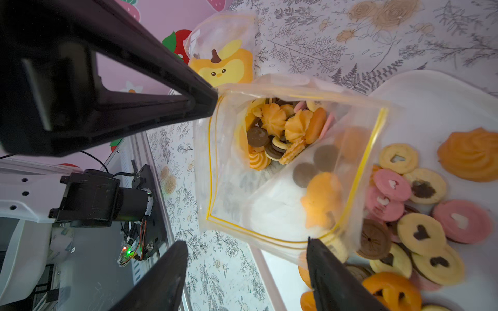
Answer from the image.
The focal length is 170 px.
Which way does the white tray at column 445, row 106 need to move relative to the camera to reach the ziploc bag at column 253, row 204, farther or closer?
farther
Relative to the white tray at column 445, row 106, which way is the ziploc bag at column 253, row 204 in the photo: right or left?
left
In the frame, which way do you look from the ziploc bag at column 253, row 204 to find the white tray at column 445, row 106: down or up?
up
